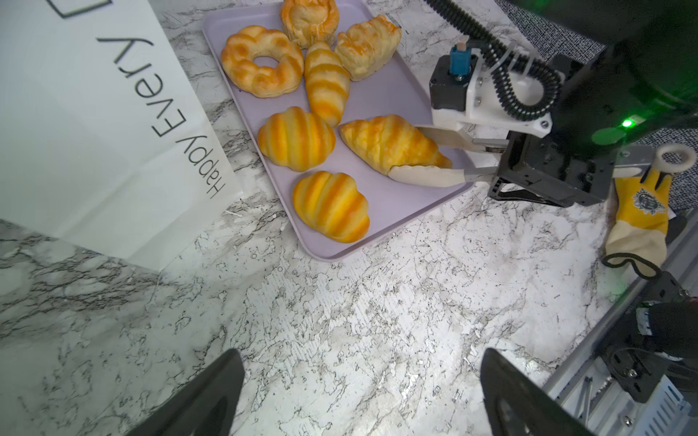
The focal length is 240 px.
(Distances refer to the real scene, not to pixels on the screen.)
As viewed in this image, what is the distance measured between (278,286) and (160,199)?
127mm

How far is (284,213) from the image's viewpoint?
0.941ft

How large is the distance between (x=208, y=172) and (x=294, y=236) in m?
0.107

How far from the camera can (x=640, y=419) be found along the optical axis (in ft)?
0.959

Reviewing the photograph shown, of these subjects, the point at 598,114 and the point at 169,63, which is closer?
the point at 169,63

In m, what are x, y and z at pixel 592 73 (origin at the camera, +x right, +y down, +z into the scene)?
(0.142, -0.086, 0.148)

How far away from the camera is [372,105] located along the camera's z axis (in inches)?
14.32

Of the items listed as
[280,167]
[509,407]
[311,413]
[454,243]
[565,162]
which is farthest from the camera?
[454,243]

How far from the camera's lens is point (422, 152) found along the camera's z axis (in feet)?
0.983

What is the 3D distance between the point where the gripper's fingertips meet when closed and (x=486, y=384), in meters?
0.046

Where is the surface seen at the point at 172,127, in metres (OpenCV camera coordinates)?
(-0.118, -0.057, 0.153)

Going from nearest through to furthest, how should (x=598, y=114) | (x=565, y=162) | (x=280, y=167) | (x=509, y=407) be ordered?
(x=509, y=407) → (x=598, y=114) → (x=565, y=162) → (x=280, y=167)

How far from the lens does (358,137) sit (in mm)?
301

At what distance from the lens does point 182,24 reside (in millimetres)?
342

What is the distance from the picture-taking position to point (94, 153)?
0.126 meters

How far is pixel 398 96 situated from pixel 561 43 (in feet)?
1.474

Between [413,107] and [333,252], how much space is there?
0.253 m

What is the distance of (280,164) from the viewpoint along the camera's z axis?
294 millimetres

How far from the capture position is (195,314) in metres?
0.234

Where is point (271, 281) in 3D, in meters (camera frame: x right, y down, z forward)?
(-0.093, 0.058, 0.259)

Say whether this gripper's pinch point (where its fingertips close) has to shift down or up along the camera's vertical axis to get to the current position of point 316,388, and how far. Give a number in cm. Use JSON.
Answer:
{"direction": "down", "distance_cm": 9.9}

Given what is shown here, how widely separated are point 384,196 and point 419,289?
116mm

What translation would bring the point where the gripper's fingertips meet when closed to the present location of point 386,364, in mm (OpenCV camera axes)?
(29, 88, 161)

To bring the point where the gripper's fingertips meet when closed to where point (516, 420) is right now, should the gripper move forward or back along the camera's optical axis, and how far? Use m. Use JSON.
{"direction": "back", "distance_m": 0.025}

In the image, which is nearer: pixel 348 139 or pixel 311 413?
pixel 311 413

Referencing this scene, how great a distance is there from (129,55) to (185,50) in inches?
11.37

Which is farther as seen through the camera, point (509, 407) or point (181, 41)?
point (181, 41)
